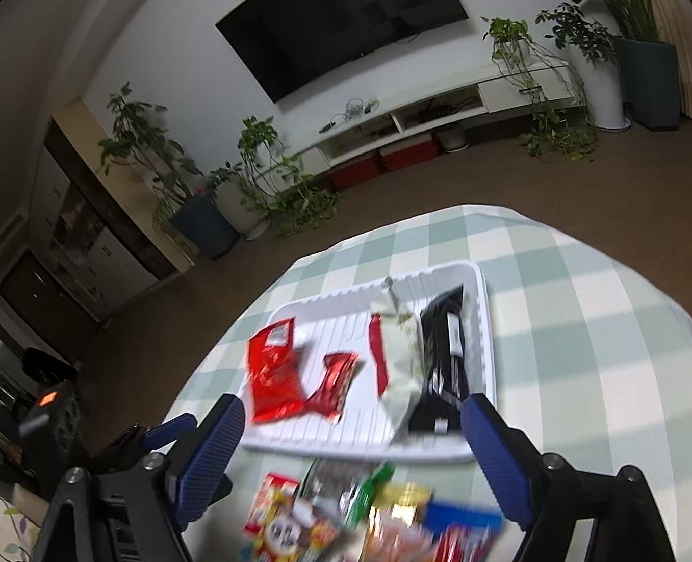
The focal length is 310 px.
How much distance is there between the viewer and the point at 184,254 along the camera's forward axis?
270.6 centimetres

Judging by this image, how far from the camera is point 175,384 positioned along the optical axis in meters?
1.49

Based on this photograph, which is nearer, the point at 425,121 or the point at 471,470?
the point at 471,470

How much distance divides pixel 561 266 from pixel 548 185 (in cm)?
107.2

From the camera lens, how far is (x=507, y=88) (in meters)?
1.16

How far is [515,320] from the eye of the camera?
24.8 cm

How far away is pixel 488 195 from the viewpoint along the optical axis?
47.27 inches

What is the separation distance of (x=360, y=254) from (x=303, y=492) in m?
0.33

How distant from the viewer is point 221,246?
7.553 ft

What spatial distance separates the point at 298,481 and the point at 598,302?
313 millimetres

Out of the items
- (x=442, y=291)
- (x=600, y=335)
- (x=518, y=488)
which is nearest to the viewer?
(x=518, y=488)

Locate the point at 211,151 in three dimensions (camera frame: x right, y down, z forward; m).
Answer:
(-1.014, -1.000, 2.067)

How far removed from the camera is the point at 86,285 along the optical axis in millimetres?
3336

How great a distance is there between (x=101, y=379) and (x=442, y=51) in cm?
398.1

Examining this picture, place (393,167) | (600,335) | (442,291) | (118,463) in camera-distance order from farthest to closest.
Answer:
(393,167) > (442,291) > (600,335) > (118,463)

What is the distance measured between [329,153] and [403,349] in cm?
173.5

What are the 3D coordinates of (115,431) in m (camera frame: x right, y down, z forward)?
(-1.647, 1.003, 1.557)

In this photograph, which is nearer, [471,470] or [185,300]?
[471,470]

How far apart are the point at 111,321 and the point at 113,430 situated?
2.60 metres

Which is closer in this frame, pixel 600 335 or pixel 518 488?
pixel 518 488

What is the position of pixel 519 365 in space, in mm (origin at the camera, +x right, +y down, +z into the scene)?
(140, 66, 216)

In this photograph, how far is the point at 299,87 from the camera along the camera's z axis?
1.67m

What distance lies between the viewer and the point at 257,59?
1.54 meters
